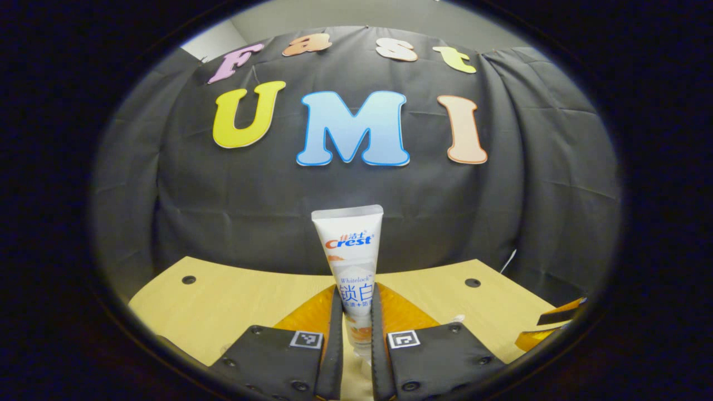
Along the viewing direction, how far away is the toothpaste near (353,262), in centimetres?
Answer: 9.5 centimetres
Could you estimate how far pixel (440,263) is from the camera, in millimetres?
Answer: 717 millimetres
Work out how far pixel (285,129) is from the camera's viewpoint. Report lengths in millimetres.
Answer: 635 millimetres
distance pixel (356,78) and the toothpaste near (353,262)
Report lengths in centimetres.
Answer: 85.2 centimetres
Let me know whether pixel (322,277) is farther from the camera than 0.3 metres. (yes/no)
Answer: yes
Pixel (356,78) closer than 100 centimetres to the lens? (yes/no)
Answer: yes
